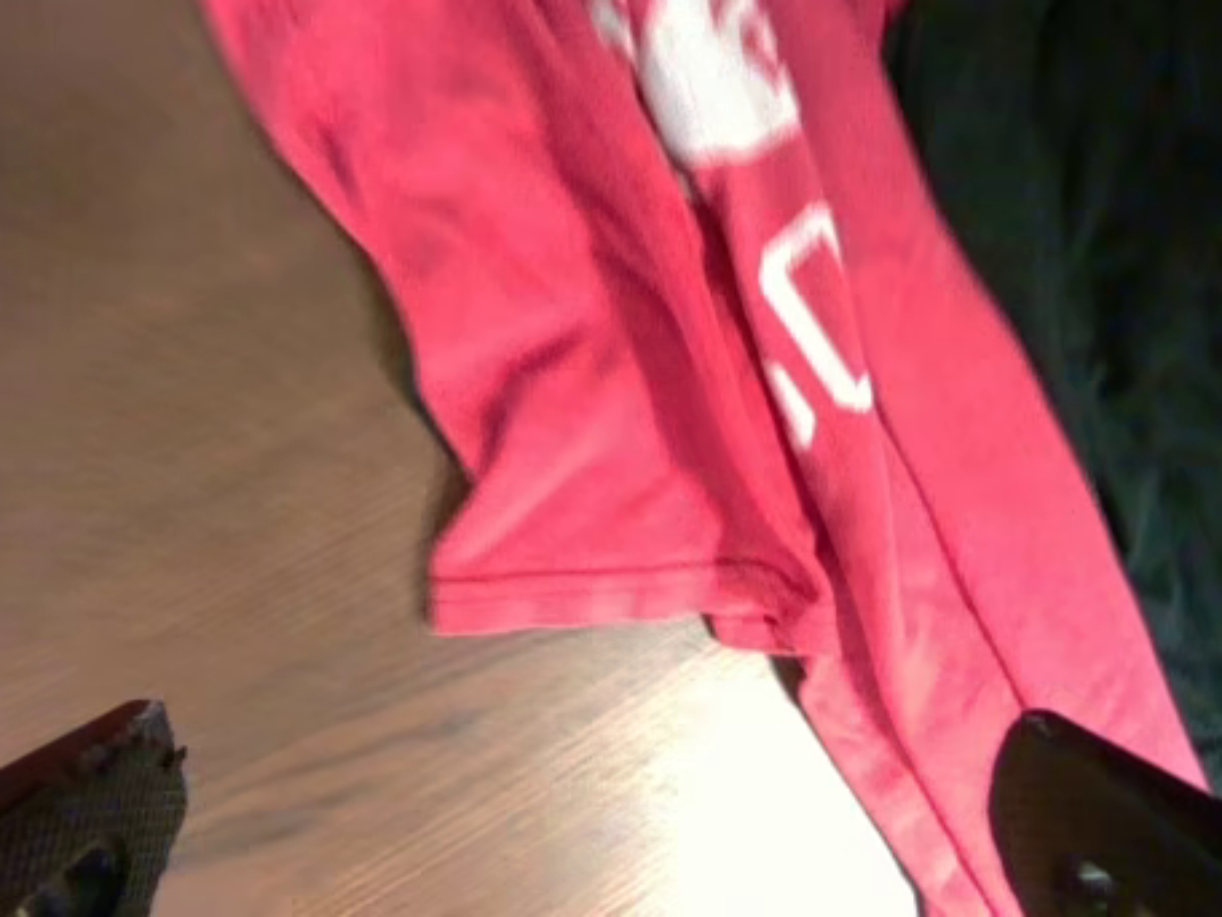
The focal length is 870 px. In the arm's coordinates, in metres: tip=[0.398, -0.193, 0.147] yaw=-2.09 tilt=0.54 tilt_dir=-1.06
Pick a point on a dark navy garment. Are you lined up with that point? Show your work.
Dark navy garment: at (1185, 301)
Going straight down, the gripper lands at: (425, 572)
Error right in the picture ≈ 0.262 m
Error up in the picture ≈ 0.088 m
Picture right, in the arm's axes = (cos(yaw), sin(yaw)) = (cos(-2.09), sin(-2.09)) = (-0.496, -0.868)
Picture up, in the arm's axes = (-sin(yaw), cos(yaw)) = (0.868, -0.496)
Move = error right · picture right + error up · picture up = 0.262 · (-0.496, -0.868) + 0.088 · (0.868, -0.496) = (-0.054, -0.271) m
Goal = tip + move = (0.398, -0.193) + (-0.054, -0.271) = (0.344, -0.464) m
Distance to move = √((-0.054)² + (-0.271)²) = 0.276 m
Lined up (within 0.02 m)? 0.276 ≥ 0.02, so no
